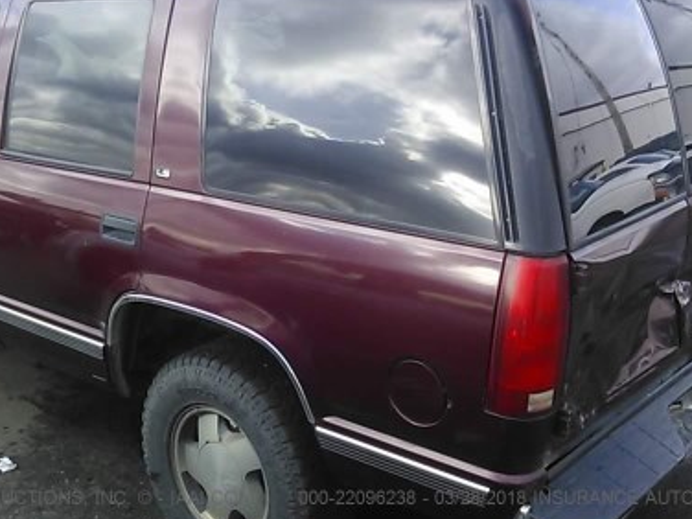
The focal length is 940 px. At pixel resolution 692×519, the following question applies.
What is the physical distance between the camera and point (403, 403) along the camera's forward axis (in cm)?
251

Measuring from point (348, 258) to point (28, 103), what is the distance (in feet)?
5.45

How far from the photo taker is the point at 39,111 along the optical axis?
11.4 ft

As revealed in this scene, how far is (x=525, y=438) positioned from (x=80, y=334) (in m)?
1.70

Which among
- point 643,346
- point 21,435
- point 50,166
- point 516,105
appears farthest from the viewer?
point 21,435

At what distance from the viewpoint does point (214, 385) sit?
290cm

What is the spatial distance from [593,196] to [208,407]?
1.34 metres

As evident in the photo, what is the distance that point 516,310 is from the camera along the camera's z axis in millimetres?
2297

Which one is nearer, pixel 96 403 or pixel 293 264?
pixel 293 264

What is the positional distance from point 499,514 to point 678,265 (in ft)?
3.17

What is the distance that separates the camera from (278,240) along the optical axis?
269 centimetres

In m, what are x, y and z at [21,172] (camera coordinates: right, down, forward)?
(-1.21, -0.33, 3.47)

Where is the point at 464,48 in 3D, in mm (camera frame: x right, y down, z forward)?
(301, -538, 2451)

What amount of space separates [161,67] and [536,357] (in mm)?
1567

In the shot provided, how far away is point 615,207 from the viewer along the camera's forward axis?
259 centimetres

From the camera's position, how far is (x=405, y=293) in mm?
2437

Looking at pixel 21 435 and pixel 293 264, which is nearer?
pixel 293 264

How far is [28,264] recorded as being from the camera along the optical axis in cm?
344

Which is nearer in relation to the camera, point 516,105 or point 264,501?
point 516,105

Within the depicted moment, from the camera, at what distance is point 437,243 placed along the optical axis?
7.93ft

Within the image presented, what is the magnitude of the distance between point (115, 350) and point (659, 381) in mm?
1785

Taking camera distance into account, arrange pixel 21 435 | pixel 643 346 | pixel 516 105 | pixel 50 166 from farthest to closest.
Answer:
pixel 21 435, pixel 50 166, pixel 643 346, pixel 516 105

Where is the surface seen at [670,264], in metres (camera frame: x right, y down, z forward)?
(0.95, 0.01, 2.84)
